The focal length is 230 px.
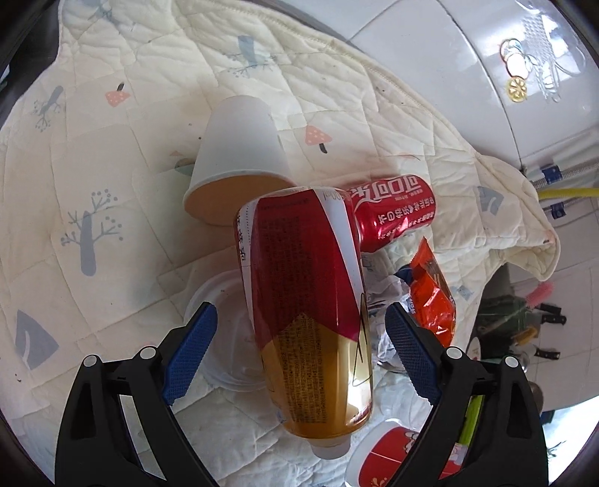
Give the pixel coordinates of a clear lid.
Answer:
(221, 337)

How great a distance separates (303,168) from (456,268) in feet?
1.015

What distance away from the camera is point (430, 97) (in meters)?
0.203

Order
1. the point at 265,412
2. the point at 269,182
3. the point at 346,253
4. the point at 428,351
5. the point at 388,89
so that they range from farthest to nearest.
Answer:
the point at 388,89, the point at 265,412, the point at 269,182, the point at 346,253, the point at 428,351

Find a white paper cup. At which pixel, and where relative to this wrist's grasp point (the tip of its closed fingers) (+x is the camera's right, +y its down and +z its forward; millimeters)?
(240, 150), offset (-34, -86, -11)

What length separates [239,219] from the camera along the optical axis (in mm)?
105

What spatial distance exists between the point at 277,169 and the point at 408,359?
0.116 m

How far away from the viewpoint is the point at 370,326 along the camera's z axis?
137mm

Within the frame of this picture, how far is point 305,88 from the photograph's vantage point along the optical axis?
18.6 cm

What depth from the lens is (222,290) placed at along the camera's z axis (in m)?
0.150

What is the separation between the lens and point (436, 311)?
169 millimetres

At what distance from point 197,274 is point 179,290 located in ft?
0.059

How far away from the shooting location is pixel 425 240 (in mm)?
221

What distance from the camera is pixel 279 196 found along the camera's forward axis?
0.102 meters

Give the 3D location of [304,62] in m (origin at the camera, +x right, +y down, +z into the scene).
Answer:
(0.002, -0.157, 0.158)

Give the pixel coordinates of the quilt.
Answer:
(94, 187)

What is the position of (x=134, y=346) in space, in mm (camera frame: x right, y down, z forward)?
(-109, 68, 110)

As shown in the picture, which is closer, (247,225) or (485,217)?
(247,225)

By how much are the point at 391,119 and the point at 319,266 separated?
0.202 meters

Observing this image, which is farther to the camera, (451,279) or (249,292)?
(451,279)
